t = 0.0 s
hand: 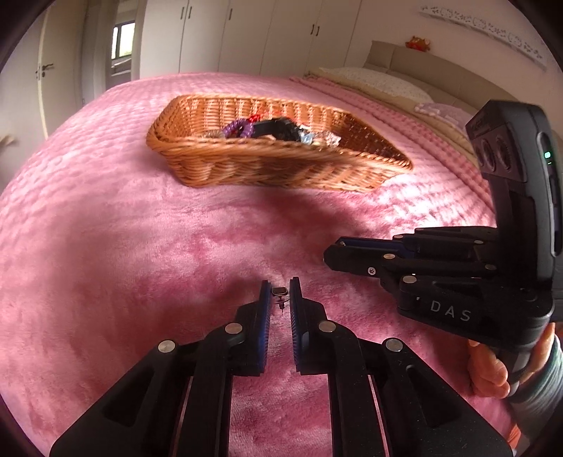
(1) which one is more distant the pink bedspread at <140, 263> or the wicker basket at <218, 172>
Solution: the wicker basket
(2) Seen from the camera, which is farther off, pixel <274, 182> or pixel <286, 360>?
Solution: pixel <274, 182>
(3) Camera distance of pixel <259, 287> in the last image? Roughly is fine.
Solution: 14 centimetres
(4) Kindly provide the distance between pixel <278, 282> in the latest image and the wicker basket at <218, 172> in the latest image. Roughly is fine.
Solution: 11 centimetres
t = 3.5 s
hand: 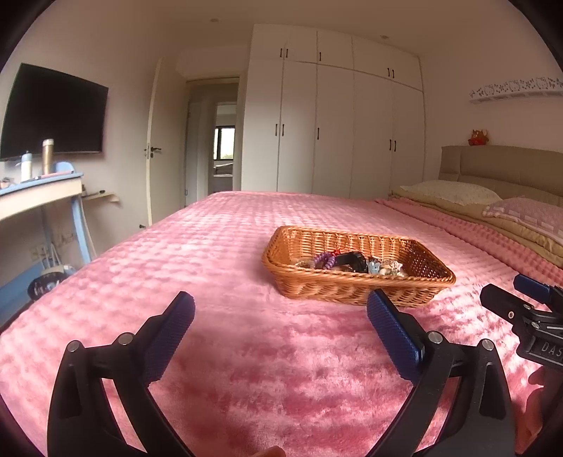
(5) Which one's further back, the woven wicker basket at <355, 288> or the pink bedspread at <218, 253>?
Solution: the pink bedspread
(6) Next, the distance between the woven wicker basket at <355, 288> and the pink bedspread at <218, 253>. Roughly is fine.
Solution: 27 centimetres
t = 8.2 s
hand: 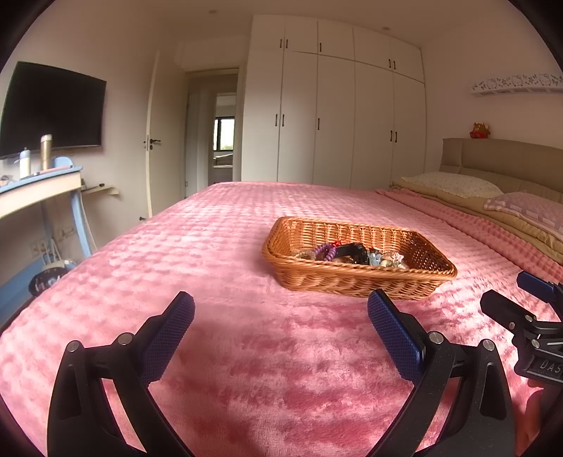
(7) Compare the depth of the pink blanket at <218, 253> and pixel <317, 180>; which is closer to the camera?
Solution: the pink blanket at <218, 253>
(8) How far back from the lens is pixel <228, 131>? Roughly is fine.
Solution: 396 centimetres
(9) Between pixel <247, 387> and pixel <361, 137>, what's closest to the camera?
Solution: pixel <247, 387>
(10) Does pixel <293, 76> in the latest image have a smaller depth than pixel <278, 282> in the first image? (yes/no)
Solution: no
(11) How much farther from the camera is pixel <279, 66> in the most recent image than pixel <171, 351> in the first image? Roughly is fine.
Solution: 165 centimetres
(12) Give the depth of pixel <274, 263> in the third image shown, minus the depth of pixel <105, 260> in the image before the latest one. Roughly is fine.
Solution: -8 centimetres
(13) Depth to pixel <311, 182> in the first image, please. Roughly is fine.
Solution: 23 centimetres
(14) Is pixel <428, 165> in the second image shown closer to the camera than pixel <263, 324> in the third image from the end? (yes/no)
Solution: no
